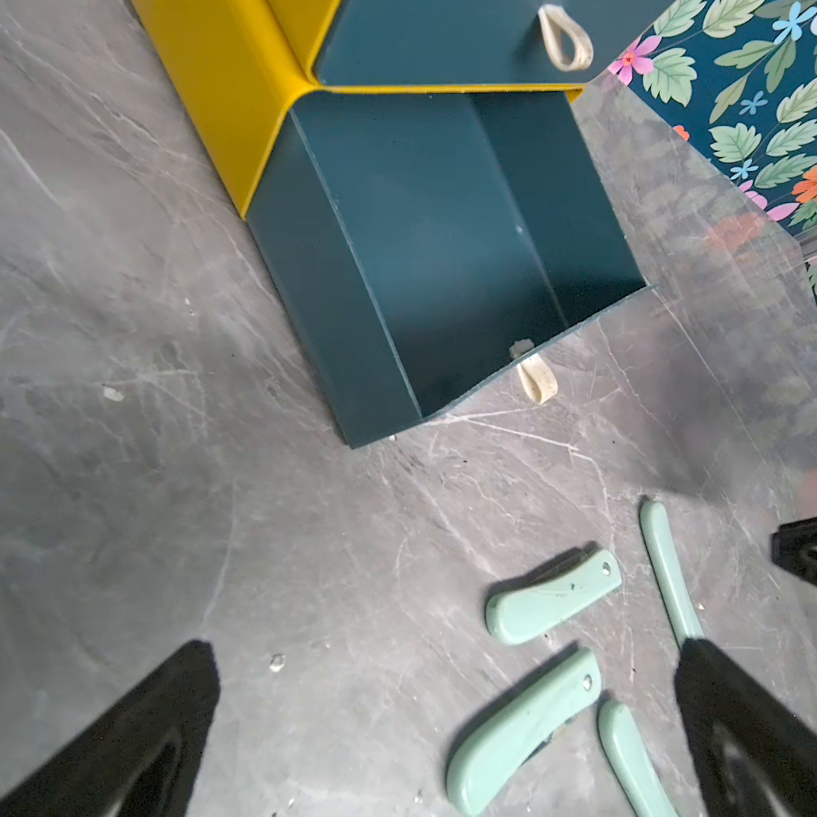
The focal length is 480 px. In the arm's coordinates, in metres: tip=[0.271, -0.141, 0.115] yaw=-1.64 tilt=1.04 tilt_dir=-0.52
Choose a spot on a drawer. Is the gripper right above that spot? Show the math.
Drawer: at (433, 226)
Going straight down, the gripper lands at: (285, 645)
Error right in the image ≈ 0.050 m
Error up in the image ≈ 0.197 m
Image right, in the arm's axes = (cos(yaw), sin(yaw)) = (cos(-1.64), sin(-1.64)) = (-0.069, -0.998)
Image up, in the arm's axes = (-sin(yaw), cos(yaw)) = (0.998, -0.069)
Move = error right * image right + error up * image up = 0.050 * (-0.069, -0.998) + 0.197 * (0.998, -0.069) = (0.193, -0.063) m
Goal = tip + move = (0.271, -0.141) + (0.193, -0.063) = (0.464, -0.204) m
Length of the move = sqrt(0.193^2 + (-0.063)^2) = 0.203 m
Lined up (within 0.02 m)? 0.203 >= 0.02, so no
